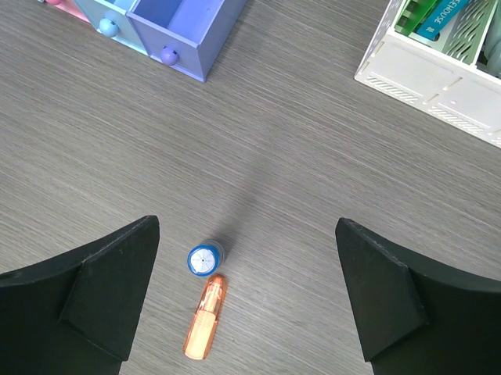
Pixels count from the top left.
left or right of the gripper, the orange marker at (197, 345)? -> The orange marker? left.
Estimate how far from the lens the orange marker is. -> Roughly 0.309 m.
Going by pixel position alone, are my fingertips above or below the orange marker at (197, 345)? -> In the picture, the fingertips are above the orange marker at (197, 345).
